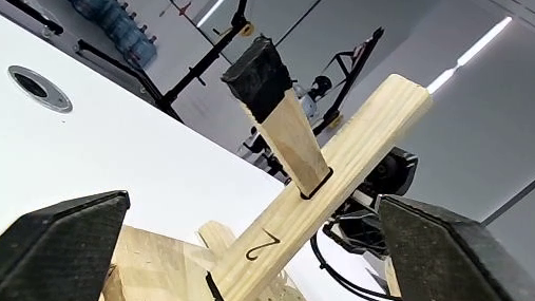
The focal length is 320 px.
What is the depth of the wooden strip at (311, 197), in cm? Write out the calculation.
Real size: about 23.0 cm
Endpoints: (220, 297), (414, 84)
Apparent size = sqrt((414 - 220)^2 + (297 - 84)^2) = 288 px
Depth = focal length * real size / apparent size = 320 * 23.0 / 288 = 25.6 cm
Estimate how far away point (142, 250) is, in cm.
23.2
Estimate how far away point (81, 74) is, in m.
0.42
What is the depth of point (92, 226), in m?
0.08
